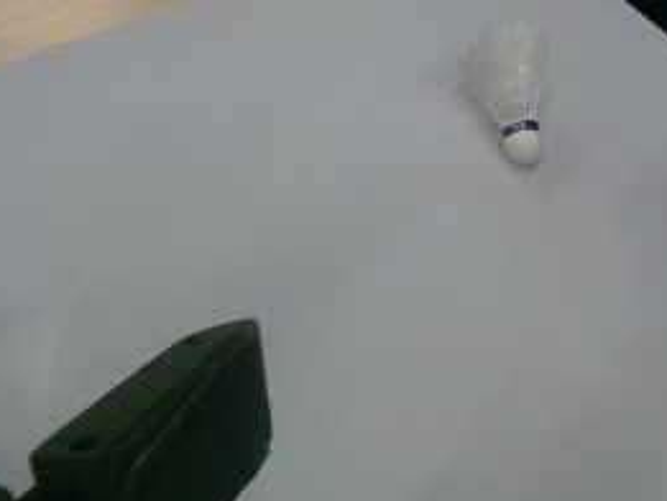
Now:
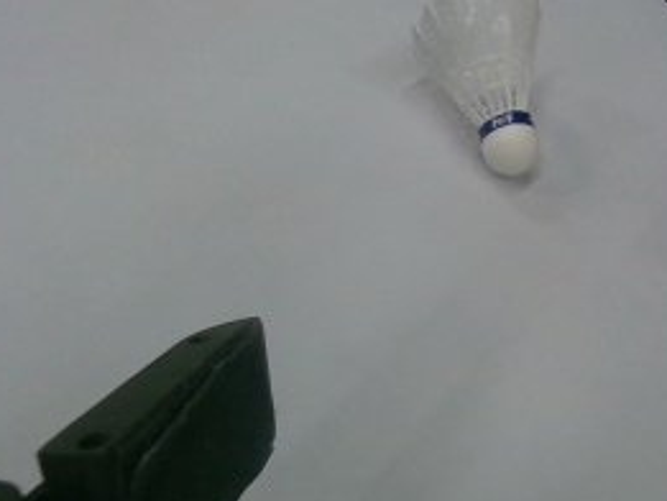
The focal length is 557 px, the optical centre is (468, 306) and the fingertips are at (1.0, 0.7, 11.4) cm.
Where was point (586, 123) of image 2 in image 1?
[577, 124]
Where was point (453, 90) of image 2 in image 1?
[486, 100]
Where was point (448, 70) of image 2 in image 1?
[483, 86]
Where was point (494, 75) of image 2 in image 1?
[515, 94]
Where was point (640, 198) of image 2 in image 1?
[609, 182]
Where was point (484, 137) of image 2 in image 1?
[505, 137]
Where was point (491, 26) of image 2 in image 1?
[514, 63]
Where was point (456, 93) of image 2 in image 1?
[487, 102]
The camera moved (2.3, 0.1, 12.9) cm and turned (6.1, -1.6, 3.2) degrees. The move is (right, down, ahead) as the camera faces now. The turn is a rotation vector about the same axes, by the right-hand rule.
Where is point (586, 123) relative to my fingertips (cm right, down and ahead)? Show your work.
In image 1: (577, 124)
Lens distortion: small
Corrected for the turn = (577, 124) rotated by (-6.1, 1.6, -3.2) degrees = (581, 181)
Shift in y = 181 - 123 = 58 px
Pixels from centre = 181 - 306 = -125 px
Depth = (focal length * move down - pixels from centre * move ahead) / shift = (557 * 0.1 - (-125) * 12.9) / 58 = (55.7 - (-1612.5)) / 58 = 1668.2 / 58 = 28.8 cm
Right of the camera = (x - centre x) * depth / focal length = (586 - 468) * 28.8 / 557 = 6.1 cm
Down from the camera = (y - centre y) * depth / focal length = (123 - 306) * 28.8 / 557 = -9.5 cm
From the fingertips = (right, down, depth) - fingertips = (6.1, -9.5, 28.8) - (1.0, 0.7, 11.4) = (5.1, -10.2, 17.4) cm
Between the fingers? no
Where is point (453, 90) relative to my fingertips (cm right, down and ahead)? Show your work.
In image 1: (486, 100)
Lens distortion: small
Corrected for the turn = (486, 100) rotated by (-6.1, 1.6, -3.2) degrees = (491, 164)
Shift in y = 164 - 90 = 74 px
Pixels from centre = 164 - 306 = -142 px
Depth = (focal length * move down - pixels from centre * move ahead) / shift = (557 * 0.1 - (-142) * 12.9) / 74 = (55.7 - (-1831.8)) / 74 = 1887.5 / 74 = 25.5 cm
Right of the camera = (x - centre x) * depth / focal length = (453 - 468) * 25.5 / 557 = -0.7 cm
Down from the camera = (y - centre y) * depth / focal length = (90 - 306) * 25.5 / 557 = -9.9 cm
From the fingertips = (right, down, depth) - fingertips = (-0.7, -9.9, 25.5) - (1.0, 0.7, 11.4) = (-1.7, -10.6, 14.1) cm
Between the fingers? no
